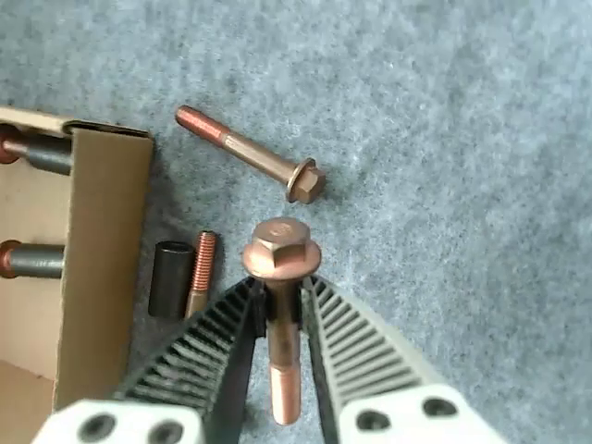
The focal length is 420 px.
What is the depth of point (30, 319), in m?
0.23
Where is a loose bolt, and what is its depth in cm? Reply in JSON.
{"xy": [253, 154], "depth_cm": 18.0}
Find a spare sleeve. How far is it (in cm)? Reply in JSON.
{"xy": [169, 292], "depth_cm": 19.4}
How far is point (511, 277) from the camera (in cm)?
16.7
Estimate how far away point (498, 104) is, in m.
0.16
